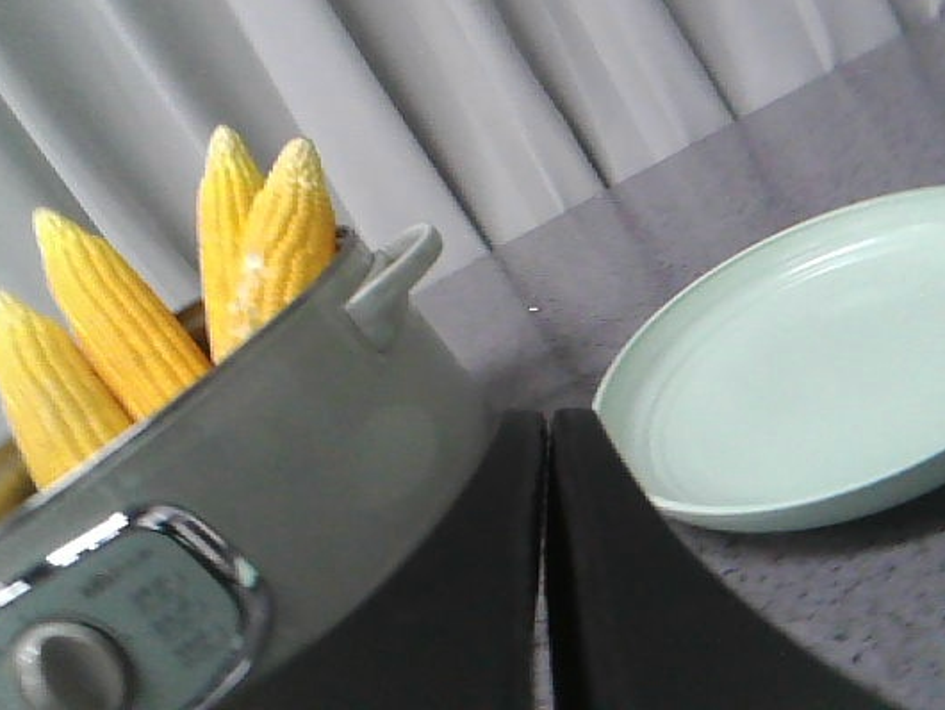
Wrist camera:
The approach-axis offset between the TCP and the cooker located at 284,459 is 170mm.
Along where the gripper points, the separation between its tips and the green plate located at 869,352 is 200mm.
For alignment with the cooker located at 284,459, the direction of travel is left.
